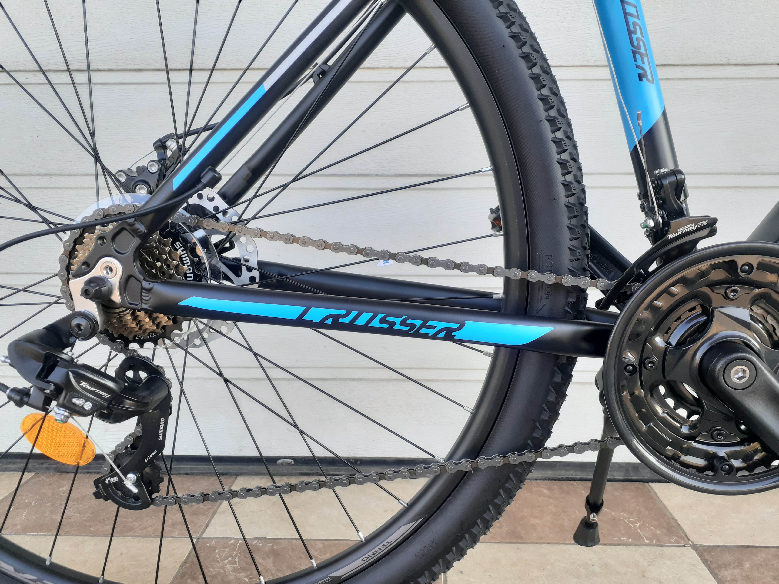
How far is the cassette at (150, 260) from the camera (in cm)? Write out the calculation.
Edges: (124, 205), (125, 344)
Actual span ≈ 10.9 cm
Span in the image = √((125 − 124)² + (344 − 205)²) = 139 px
Focal length ≈ 610 px
Depth = focal length × actual span ÷ span in the image = 610 × 10.9 ÷ 139 = 47.8 cm
